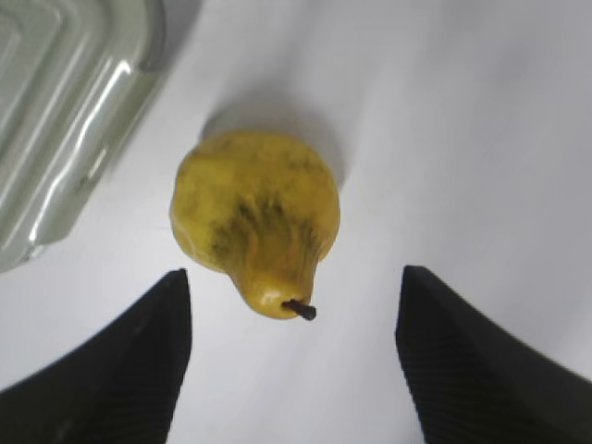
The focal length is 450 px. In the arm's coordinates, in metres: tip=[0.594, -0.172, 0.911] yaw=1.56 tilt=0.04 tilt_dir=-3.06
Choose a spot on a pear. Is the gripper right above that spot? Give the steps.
Pear: at (253, 216)
Spot straight below the gripper: (291, 214)
Error right in the image ≈ -0.014 m
Error up in the image ≈ -0.001 m
Image right, in the arm's axes = (cos(yaw), sin(yaw)) = (cos(1.56), sin(1.56)) = (0.011, 1.000)
Image up, in the arm's axes = (-sin(yaw), cos(yaw)) = (-1.000, 0.011)
Move = error right × image right + error up × image up = -0.014 × (0.011, 1.000) + (-0.001) × (-1.000, 0.011) = (0.001, -0.014) m
Goal = tip + move = (0.594, -0.172) + (0.001, -0.014) = (0.595, -0.186) m
Distance to move = √(0.001² + (-0.014)²) = 0.014 m
Lined up (within 0.02 m)? 0.014 < 0.02, so yes
